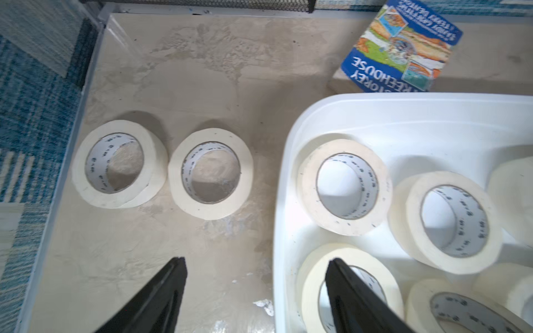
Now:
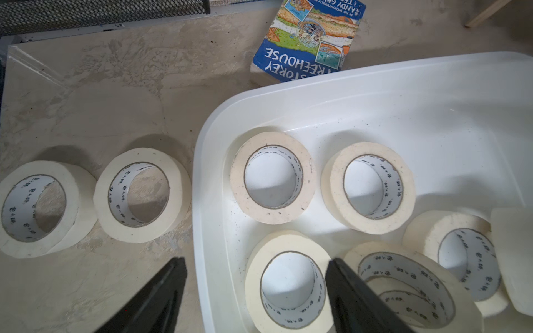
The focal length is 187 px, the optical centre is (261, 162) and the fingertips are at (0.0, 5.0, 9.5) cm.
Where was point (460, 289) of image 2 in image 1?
out of view
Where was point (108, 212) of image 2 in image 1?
[180, 182]
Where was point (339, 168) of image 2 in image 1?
[418, 192]
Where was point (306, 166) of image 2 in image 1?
[382, 183]
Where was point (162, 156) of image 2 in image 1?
[237, 140]
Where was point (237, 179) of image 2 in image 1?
[310, 179]
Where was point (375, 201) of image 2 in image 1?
[446, 237]
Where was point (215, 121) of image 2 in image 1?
[307, 118]
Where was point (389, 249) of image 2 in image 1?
[464, 292]
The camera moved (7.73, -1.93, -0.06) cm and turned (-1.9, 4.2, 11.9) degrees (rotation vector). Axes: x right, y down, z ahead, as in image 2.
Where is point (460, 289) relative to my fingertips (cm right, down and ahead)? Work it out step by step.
Match in image 1: out of view, so can't triangulate
Depth ≈ 18.5 cm
Right of the camera ≈ 19.9 cm
Down from the camera ≈ 11.8 cm
From the fingertips = (right, down, depth) − fingertips = (19.9, 11.8, 18.5) − (0.0, 5.0, 9.5) = (19.9, 6.8, 9.0) cm
Would closing now pinch that exact spot? no
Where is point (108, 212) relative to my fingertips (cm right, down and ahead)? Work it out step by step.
Match in image 1: (180, 182)
Lens distortion: small
With the camera's turn undone = (180, 182) rotated by (1.9, -4.2, -11.9) degrees = (169, 195)
Parallax in x = 169 − 108 = 61 px
Pixels from centre = 169 − 261 = -92 px
Depth = (focal length × move right − pixels from centre × move ahead) ÷ parallax = (187 × 7.73 − (-92) × (-0.06)) ÷ 61 = (1445.51 − 5.52) ÷ 61 = 1439.99 ÷ 61 = 23.6 cm
Right of the camera ≈ -19.3 cm
Down from the camera ≈ 5.9 cm
From the fingertips = (right, down, depth) − fingertips = (-19.3, 5.9, 23.6) − (0.0, 5.0, 9.5) = (-19.3, 0.9, 14.1) cm
Would closing now pinch that exact spot? no
